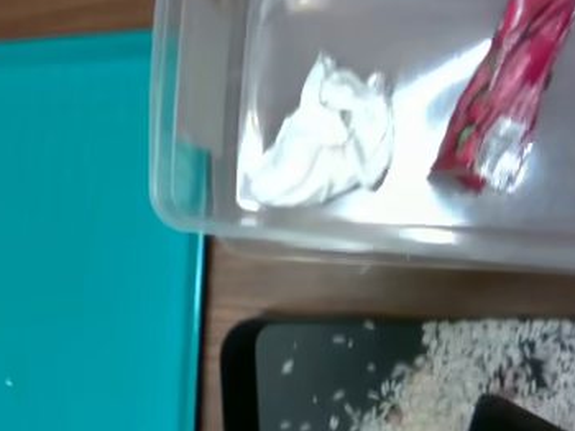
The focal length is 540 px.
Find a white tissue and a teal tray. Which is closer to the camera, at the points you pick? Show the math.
White tissue: at (331, 153), depth ~ 28.4 cm
Teal tray: at (27, 308), depth ~ 39.6 cm
Comparison: 28.4 < 39.6
Closer: white tissue
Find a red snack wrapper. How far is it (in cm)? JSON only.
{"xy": [487, 139], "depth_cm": 28.4}
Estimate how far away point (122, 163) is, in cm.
37.3
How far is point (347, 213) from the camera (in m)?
0.316
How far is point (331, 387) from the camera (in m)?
0.321
